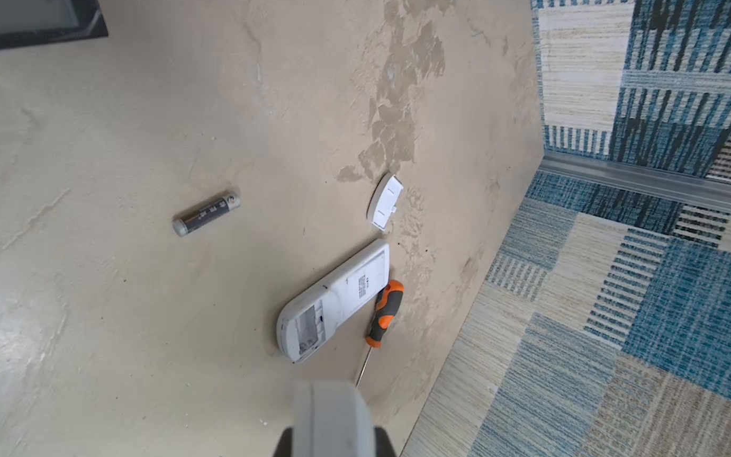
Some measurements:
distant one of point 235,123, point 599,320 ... point 599,320
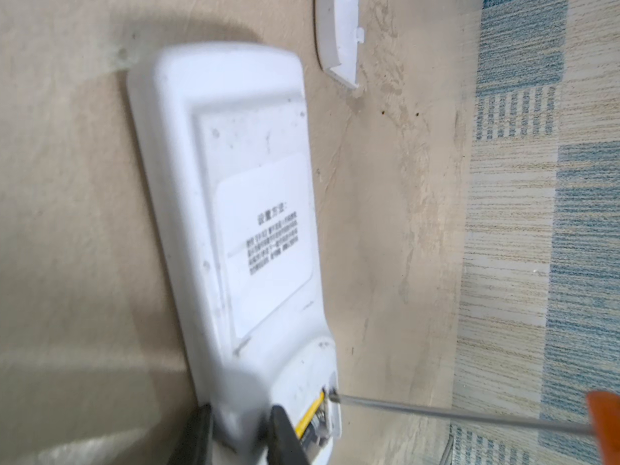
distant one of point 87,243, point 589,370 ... point 589,370
